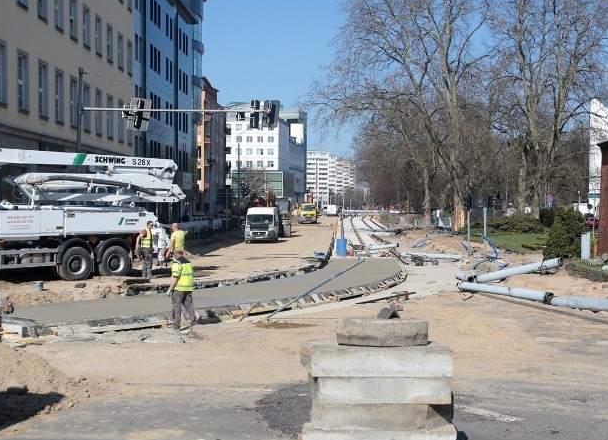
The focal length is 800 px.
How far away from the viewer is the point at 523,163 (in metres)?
58.6

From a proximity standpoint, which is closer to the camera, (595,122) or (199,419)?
(199,419)

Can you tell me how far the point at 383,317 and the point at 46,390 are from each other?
484cm

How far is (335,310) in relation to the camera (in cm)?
1949

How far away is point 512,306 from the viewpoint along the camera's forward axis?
2019 centimetres

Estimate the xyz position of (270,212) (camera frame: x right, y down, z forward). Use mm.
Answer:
(-2281, -510, 54628)

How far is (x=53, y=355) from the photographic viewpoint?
12881 mm

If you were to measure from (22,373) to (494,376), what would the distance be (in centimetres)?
633

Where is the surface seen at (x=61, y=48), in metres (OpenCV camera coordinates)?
(-10.96, -7.75, 36.14)

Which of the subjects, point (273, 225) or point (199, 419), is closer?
point (199, 419)

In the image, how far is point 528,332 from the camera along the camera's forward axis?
1596 cm

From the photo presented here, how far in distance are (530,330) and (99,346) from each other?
843 centimetres

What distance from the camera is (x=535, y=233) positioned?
2053 inches

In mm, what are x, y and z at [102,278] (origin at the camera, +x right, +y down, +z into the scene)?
(-6222, 1806, 24724)

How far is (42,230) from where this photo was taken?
2334 centimetres

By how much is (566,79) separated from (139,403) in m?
48.9

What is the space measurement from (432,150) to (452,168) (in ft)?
26.8

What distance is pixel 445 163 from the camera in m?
54.5

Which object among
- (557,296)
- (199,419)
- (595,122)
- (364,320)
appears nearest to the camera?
(364,320)

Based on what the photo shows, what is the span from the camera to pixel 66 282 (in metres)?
23.3

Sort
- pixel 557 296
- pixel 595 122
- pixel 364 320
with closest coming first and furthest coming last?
1. pixel 364 320
2. pixel 557 296
3. pixel 595 122

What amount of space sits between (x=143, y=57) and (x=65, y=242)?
3278 centimetres

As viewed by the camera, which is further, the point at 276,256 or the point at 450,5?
the point at 450,5
